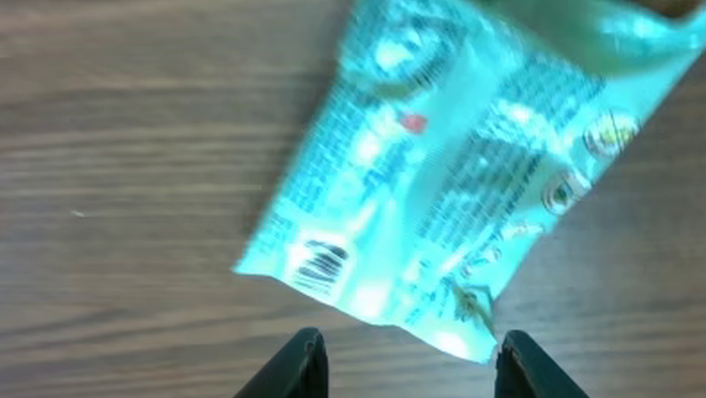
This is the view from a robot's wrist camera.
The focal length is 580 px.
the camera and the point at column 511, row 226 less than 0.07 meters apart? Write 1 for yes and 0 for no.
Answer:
0
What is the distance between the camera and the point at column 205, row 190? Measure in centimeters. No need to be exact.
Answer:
19 centimeters
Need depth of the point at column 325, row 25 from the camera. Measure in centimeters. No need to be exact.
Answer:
15 centimeters
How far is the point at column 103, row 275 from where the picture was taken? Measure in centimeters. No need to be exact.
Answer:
23 centimeters
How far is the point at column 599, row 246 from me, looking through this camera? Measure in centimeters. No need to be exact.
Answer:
17 centimeters
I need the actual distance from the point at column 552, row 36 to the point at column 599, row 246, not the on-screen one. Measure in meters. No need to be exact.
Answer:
0.08 meters
